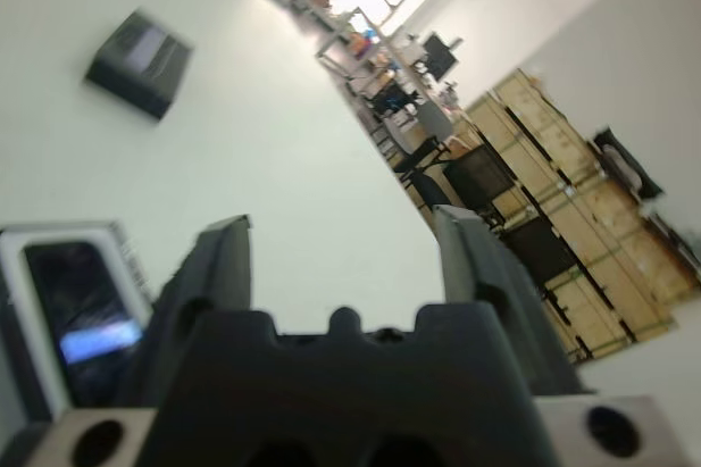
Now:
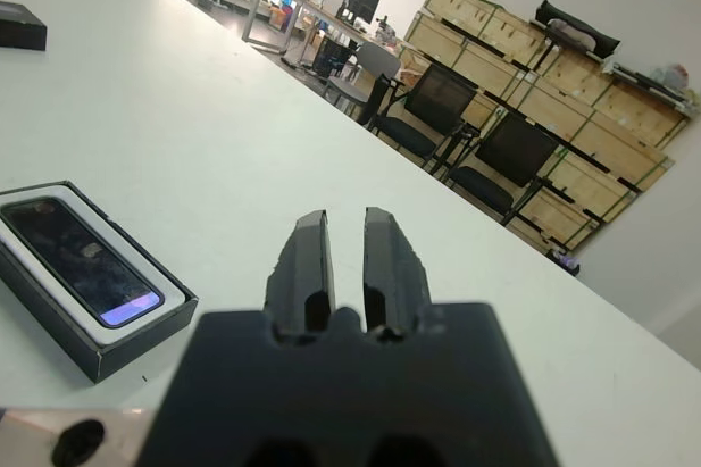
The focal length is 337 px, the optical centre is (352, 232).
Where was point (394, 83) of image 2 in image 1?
[442, 147]
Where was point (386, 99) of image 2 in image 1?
[429, 158]
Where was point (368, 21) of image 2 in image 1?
[437, 79]
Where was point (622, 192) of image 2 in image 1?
[618, 335]
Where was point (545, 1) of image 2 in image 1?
[608, 130]
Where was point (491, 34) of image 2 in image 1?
[546, 137]
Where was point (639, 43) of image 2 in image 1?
[681, 200]
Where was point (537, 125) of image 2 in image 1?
[561, 238]
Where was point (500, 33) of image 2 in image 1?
[555, 140]
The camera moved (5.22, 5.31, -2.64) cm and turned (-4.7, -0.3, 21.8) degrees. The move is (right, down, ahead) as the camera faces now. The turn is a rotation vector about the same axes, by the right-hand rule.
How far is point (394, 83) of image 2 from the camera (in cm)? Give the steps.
Same point in image 1: (442, 147)
Lens distortion: small
With the camera's turn undone = (442, 147) rotated by (4.7, 0.3, -21.8) degrees = (402, 89)
Parallax in x = 402 - 394 = 8 px, too small to triangulate
Depth ≈ 236.5 cm
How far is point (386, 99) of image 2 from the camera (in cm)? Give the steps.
Same point in image 1: (429, 158)
Lens distortion: small
With the camera's turn undone = (429, 158) rotated by (4.7, 0.3, -21.8) degrees = (394, 104)
Parallax in x = 394 - 386 = 8 px, too small to triangulate
Depth ≈ 239.9 cm
